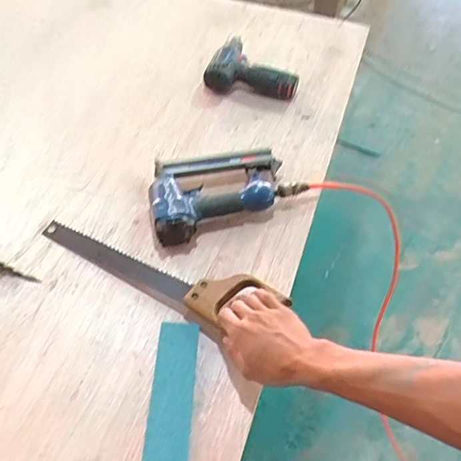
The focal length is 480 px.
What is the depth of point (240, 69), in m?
0.995
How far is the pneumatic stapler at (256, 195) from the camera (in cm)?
79.0
